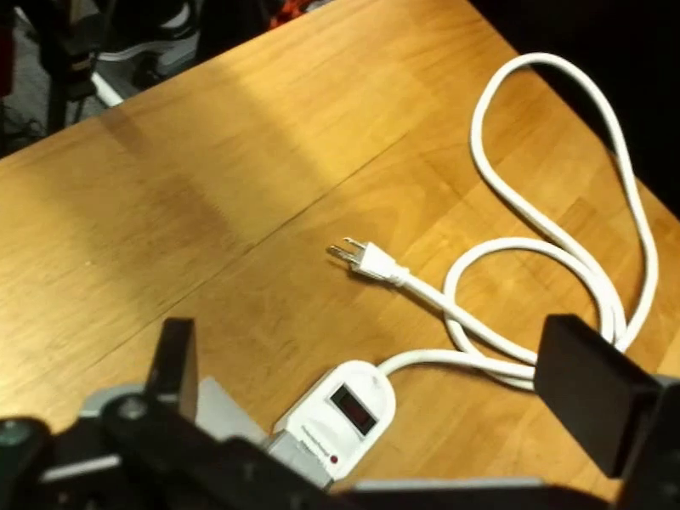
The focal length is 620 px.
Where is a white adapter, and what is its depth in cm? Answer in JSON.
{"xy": [338, 417], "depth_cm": 38.3}
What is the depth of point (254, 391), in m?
0.404
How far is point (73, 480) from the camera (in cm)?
10.8
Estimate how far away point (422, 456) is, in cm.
43.2
